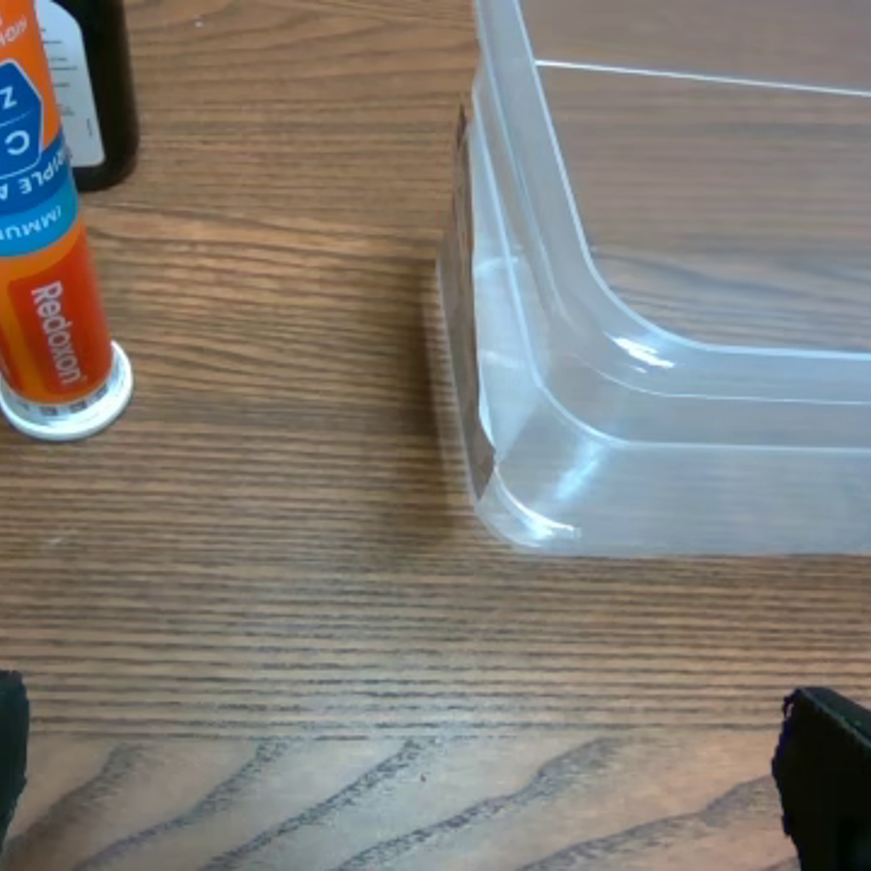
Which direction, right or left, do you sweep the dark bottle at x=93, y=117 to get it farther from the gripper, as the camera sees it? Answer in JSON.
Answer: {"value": "left"}
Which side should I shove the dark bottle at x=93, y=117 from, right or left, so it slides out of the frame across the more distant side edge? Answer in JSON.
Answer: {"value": "left"}
